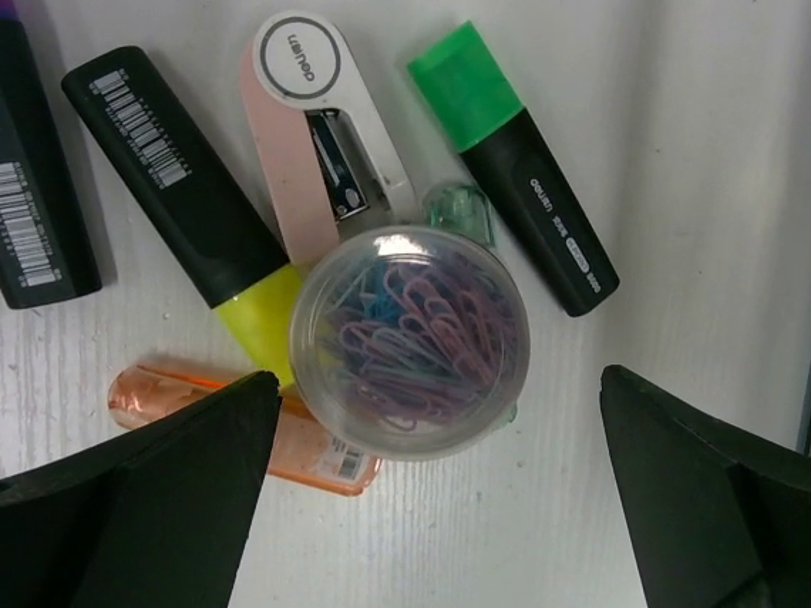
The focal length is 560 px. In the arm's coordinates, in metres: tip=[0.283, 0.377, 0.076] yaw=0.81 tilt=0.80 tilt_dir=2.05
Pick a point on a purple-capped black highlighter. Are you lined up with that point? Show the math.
Purple-capped black highlighter: pixel (49, 265)
Going straight down, the gripper lands at: (438, 381)
Gap right in the picture ≈ -0.099 m
Gap up in the picture ≈ 0.031 m
Picture right, in the arm's axes = (cos(yaw), sin(yaw)) = (cos(0.81), sin(0.81)) = (0.689, 0.724)
Picture up, in the arm's axes = (-sin(yaw), cos(yaw)) = (-0.724, 0.689)
Move = gap right × picture right + gap up × picture up = -0.099 × (0.689, 0.724) + 0.031 × (-0.724, 0.689) = (-0.091, -0.050) m
Goal = tip + move = (0.283, 0.377) + (-0.091, -0.050) = (0.192, 0.327) m
Distance to move = √((-0.091)² + (-0.050)²) = 0.104 m
Lined up (within 0.02 m)? 0.104 ≥ 0.02, so no
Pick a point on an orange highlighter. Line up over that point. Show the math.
Orange highlighter: pixel (310, 457)
Going straight down, the gripper lands at: (438, 381)
Gap right in the picture ≈ -0.032 m
Gap up in the picture ≈ -0.032 m
Picture right, in the arm's axes = (cos(yaw), sin(yaw)) = (cos(0.81), sin(0.81)) = (0.689, 0.724)
Picture up, in the arm's axes = (-sin(yaw), cos(yaw)) = (-0.724, 0.689)
Move = gap right × picture right + gap up × picture up = -0.032 × (0.689, 0.724) + (-0.032) × (-0.724, 0.689) = (0.001, -0.045) m
Goal = tip + move = (0.283, 0.377) + (0.001, -0.045) = (0.284, 0.332) m
Distance to move = √(0.001² + (-0.045)²) = 0.045 m
Lined up to begin with (within 0.02 m)? 0.045 ≥ 0.02, so no
